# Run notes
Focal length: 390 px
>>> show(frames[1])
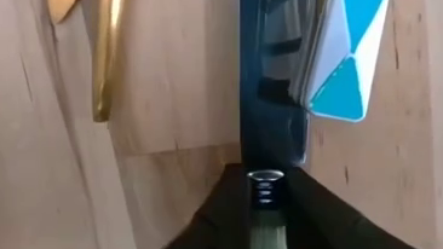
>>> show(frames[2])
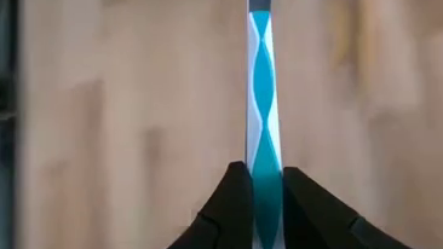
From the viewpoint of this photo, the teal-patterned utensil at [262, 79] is 11.3 cm away.
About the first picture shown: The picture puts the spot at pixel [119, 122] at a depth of 9.0 cm.
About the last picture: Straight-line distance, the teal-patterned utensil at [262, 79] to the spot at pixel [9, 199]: 35.7 cm.
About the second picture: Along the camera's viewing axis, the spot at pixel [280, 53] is 30.6 cm out.
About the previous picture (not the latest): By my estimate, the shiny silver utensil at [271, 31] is 8.1 cm from the camera.
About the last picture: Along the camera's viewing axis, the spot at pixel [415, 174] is 25.9 cm out.
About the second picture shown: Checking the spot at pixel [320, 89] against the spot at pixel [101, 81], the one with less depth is the spot at pixel [320, 89].
